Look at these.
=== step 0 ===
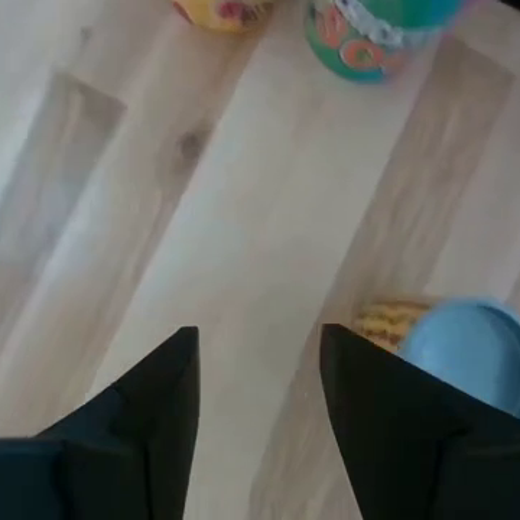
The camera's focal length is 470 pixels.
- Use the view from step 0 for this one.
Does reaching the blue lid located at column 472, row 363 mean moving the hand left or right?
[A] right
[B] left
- [A]
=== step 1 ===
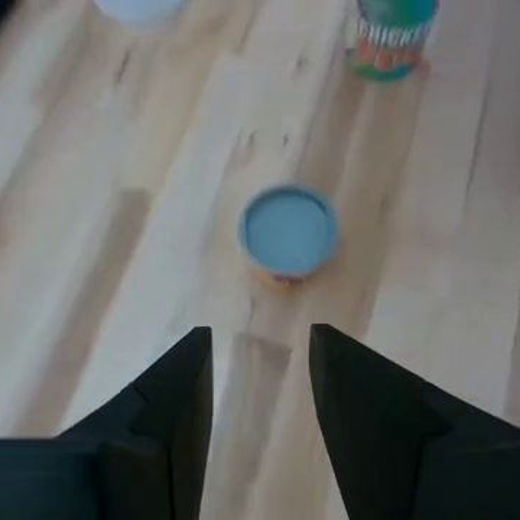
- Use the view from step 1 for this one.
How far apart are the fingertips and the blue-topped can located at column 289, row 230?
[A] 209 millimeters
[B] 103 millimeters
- [A]
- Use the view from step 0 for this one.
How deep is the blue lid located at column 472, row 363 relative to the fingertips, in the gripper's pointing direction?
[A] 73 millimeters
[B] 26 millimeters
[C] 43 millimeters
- [A]
